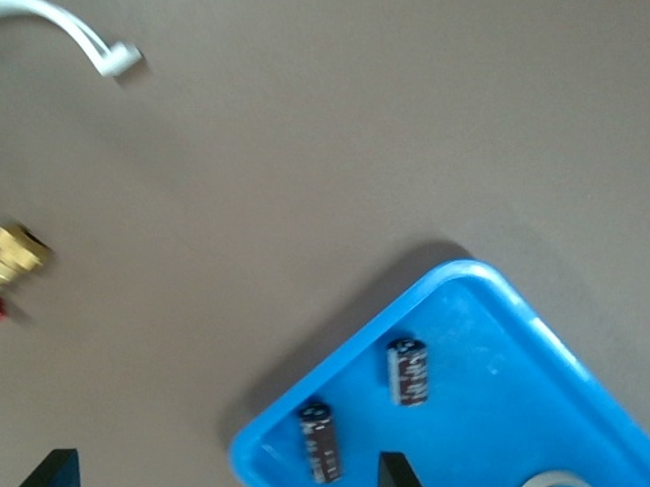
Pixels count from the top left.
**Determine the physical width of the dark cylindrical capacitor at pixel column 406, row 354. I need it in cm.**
about 2.8 cm

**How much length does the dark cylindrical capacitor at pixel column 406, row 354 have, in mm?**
about 52 mm

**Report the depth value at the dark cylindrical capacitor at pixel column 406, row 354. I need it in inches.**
about 15.0 in

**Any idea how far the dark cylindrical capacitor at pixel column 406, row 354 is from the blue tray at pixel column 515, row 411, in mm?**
about 123 mm

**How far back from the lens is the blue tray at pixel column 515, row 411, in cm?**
about 41.9 cm

